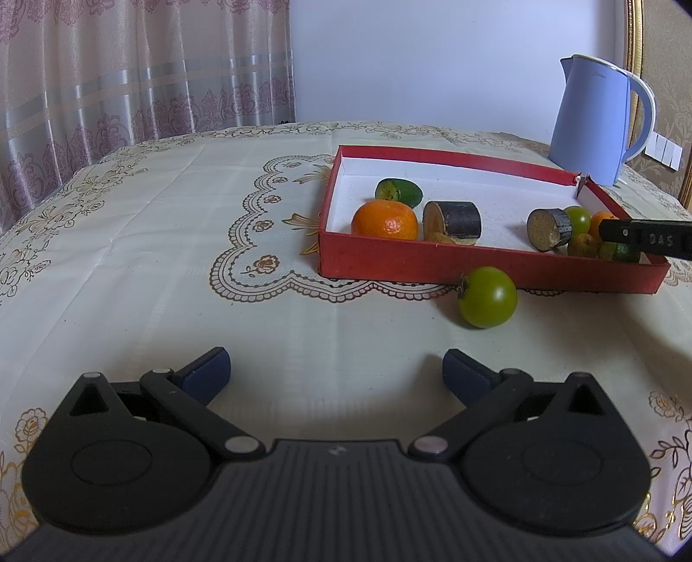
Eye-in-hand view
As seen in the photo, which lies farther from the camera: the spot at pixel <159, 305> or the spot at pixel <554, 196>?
The spot at pixel <554, 196>
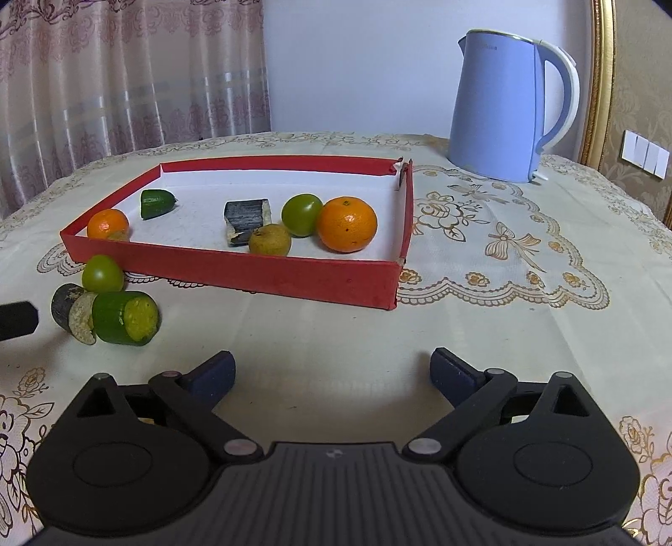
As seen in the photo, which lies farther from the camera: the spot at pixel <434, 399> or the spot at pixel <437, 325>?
The spot at pixel <437, 325>
